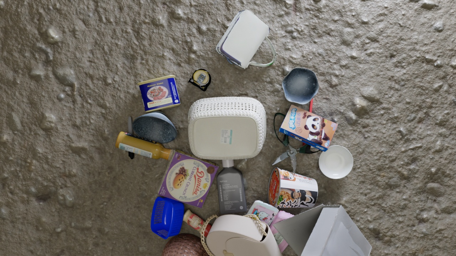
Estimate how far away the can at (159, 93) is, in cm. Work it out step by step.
Edge pixels: (141, 97), (177, 89)
True size ≈ 11.3 cm
Size in pixels = √((177 − 141)² + (97 − 89)²) = 37 px
Focal length ≈ 330 px
Depth = focal length × true size ÷ size in pixels = 330 × 11.3 ÷ 37 = 100.8 cm
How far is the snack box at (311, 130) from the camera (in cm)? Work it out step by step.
Edge pixels: (285, 117), (332, 138)
True size ≈ 15.5 cm
Size in pixels = √((332 − 285)² + (138 − 117)²) = 51 px
Depth = focal length × true size ÷ size in pixels = 330 × 15.5 ÷ 51 = 100.3 cm
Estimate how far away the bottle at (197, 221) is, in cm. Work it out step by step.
Edge pixels: (184, 213), (209, 231)
True size ≈ 9.7 cm
Size in pixels = √((209 − 184)² + (231 − 213)²) = 31 px
Depth = focal length × true size ÷ size in pixels = 330 × 9.7 ÷ 31 = 103.3 cm
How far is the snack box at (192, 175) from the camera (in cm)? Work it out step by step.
Edge pixels: (165, 172), (210, 188)
True size ≈ 14.7 cm
Size in pixels = √((210 − 165)² + (188 − 172)²) = 48 px
Depth = focal length × true size ÷ size in pixels = 330 × 14.7 ÷ 48 = 101.1 cm
